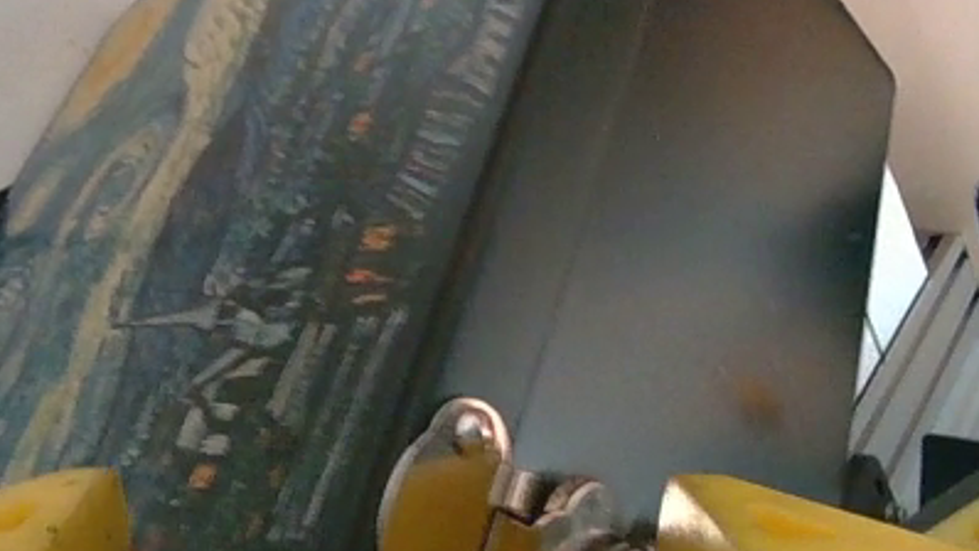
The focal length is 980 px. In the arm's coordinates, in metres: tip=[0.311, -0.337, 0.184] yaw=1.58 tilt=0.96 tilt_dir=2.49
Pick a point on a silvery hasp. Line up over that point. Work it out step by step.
Silvery hasp: at (443, 525)
Going straight down, the gripper lands at: (393, 519)
Error right in the picture ≈ 0.001 m
Error up in the picture ≈ 0.000 m
Picture right, in the arm's axes = (cos(yaw), sin(yaw)) = (cos(1.58), sin(1.58)) = (-0.009, 1.000)
Picture up, in the arm's axes = (-sin(yaw), cos(yaw)) = (-1.000, -0.009)
Move = error right × picture right + error up × picture up = 0.001 × (-0.009, 1.000) + 0.000 × (-1.000, -0.009) = (0.000, 0.001) m
Target = tip + move = (0.311, -0.337) + (0.000, 0.001) = (0.311, -0.336) m
Length of the move = √(0.000² + 0.001²) = 0.001 m
Lined up already (within 0.02 m)? 0.001 < 0.02, so yes
